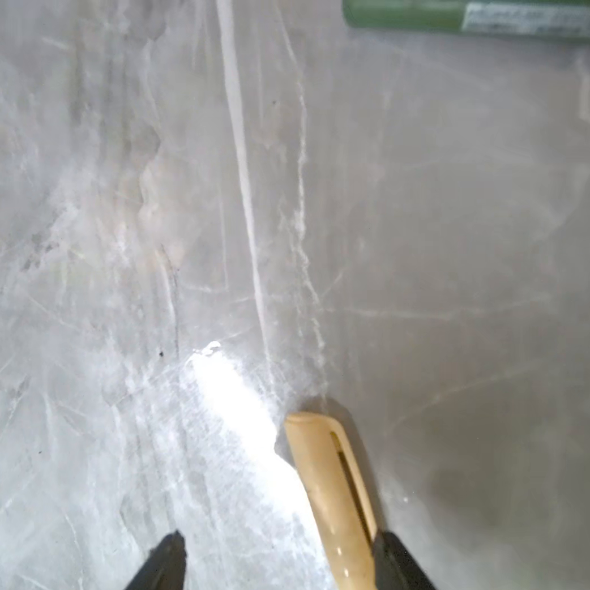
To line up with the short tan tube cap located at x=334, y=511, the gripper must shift right.
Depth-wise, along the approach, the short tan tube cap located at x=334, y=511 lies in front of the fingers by 0.019 m.
